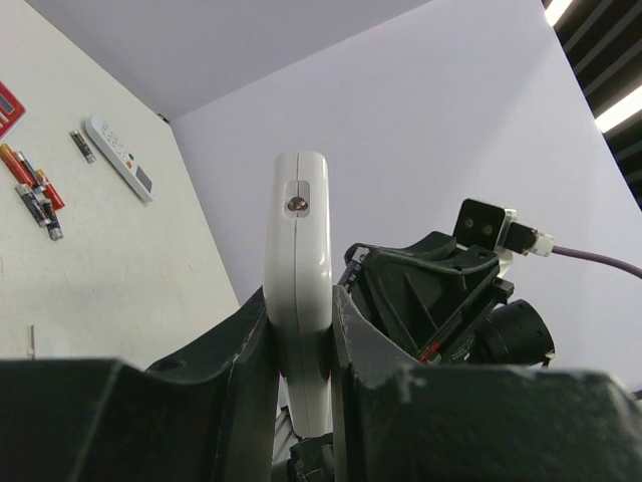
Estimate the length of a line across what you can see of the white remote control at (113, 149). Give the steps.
Real size ≈ 13.9 cm
Edge pixels: (88, 118), (153, 197)
Size in pixels = sqrt((153 - 88)^2 + (197 - 118)^2) = 102 px
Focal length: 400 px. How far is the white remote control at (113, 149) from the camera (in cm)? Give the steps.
Depth = focal length * real size / size in pixels = 400 * 13.9 / 102 = 54.5 cm
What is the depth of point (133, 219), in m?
0.567
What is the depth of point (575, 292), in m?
0.824
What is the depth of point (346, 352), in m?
0.083
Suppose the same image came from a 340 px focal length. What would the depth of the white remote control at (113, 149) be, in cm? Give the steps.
Depth = focal length * real size / size in pixels = 340 * 13.9 / 102 = 46.3 cm
